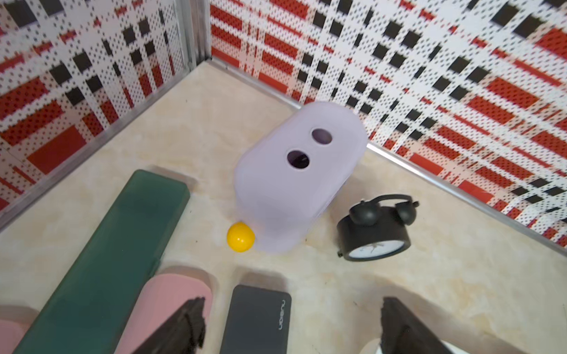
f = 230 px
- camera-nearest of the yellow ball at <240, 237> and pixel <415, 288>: the yellow ball at <240, 237>
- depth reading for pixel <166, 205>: 29.0 cm
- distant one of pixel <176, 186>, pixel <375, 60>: pixel <375, 60>
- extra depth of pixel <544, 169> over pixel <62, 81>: 7.7 cm
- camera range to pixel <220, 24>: 45.4 cm
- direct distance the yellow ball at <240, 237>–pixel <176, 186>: 11.8 cm
